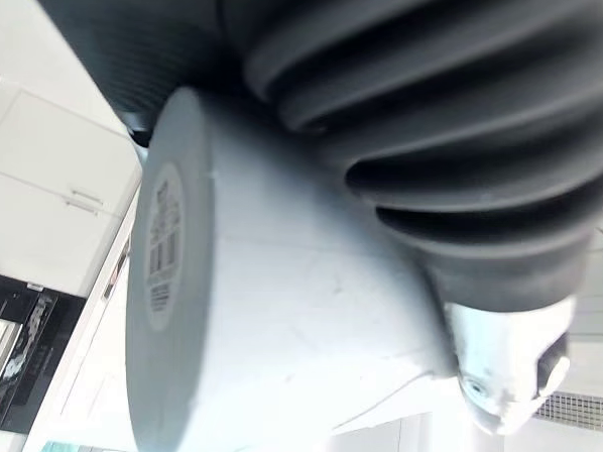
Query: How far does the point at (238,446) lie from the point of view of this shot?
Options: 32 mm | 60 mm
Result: 60 mm
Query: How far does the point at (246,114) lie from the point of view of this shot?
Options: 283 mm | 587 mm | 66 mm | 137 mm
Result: 66 mm
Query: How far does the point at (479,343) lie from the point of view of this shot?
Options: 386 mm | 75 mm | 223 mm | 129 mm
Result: 75 mm
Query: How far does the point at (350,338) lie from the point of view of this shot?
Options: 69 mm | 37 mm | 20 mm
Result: 69 mm
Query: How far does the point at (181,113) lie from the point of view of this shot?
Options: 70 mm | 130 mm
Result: 70 mm
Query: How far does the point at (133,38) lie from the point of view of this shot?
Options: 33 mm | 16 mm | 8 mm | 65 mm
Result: 65 mm
